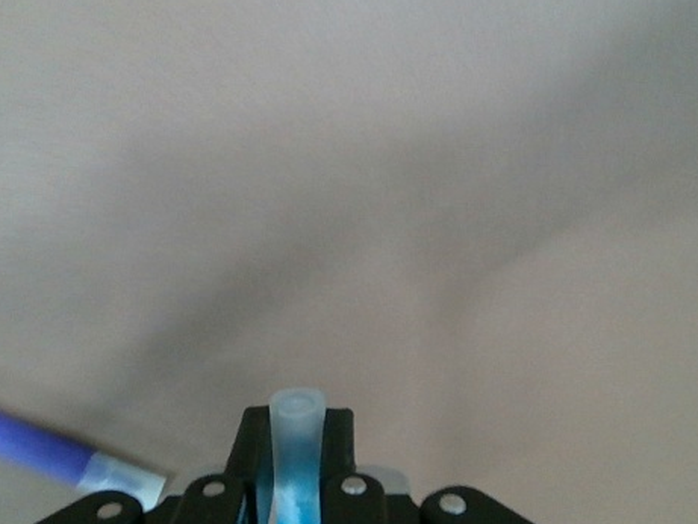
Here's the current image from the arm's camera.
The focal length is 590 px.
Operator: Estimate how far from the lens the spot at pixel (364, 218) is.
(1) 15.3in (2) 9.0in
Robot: (2)
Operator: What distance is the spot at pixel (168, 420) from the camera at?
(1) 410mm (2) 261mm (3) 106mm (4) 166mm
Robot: (2)
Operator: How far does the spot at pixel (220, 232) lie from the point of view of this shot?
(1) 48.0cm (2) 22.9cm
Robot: (2)
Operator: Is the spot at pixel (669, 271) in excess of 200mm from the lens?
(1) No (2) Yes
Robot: (2)
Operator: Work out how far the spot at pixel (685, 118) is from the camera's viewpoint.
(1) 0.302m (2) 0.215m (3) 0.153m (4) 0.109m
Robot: (2)
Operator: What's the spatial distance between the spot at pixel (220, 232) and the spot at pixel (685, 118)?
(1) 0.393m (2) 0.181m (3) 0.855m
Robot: (2)
